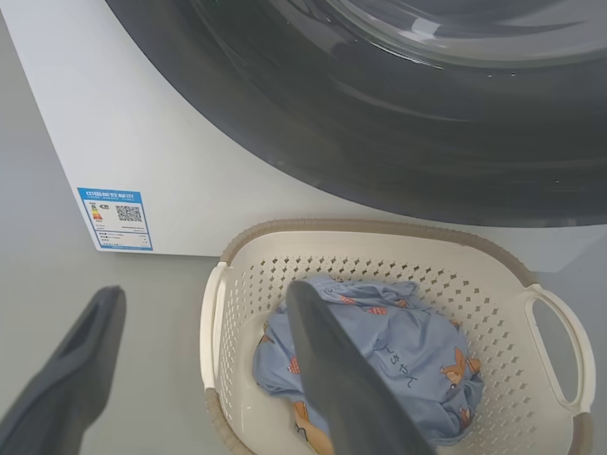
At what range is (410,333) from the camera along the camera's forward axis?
0.408m

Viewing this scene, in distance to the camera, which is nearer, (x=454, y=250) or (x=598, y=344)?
(x=454, y=250)

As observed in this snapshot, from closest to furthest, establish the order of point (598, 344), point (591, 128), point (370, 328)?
point (591, 128), point (370, 328), point (598, 344)

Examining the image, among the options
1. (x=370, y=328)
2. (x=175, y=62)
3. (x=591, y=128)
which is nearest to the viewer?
(x=175, y=62)

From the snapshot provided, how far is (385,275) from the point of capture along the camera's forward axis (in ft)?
1.536

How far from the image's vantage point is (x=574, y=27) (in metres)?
0.288

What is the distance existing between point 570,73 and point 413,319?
0.234m

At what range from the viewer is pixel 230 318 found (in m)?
0.395

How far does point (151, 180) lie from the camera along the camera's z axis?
1.270 feet

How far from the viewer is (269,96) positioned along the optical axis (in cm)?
28.6

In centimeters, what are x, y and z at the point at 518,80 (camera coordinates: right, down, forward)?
(13.6, -9.5, 29.6)

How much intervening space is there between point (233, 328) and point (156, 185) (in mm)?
165

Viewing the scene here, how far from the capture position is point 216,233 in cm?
46.3

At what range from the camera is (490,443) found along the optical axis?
16.07 inches

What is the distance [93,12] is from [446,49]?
23.4cm

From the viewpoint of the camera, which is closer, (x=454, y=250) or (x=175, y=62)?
(x=175, y=62)

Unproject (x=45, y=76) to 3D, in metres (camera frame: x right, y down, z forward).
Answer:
(-0.200, -0.119, 0.291)

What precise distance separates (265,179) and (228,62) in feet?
0.472

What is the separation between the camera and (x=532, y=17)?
0.949ft

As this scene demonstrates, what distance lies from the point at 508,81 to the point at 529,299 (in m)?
0.201

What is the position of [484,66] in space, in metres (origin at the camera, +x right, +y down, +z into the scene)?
(0.115, -0.105, 0.293)

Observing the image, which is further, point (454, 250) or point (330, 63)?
point (454, 250)

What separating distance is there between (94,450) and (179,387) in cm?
10.1
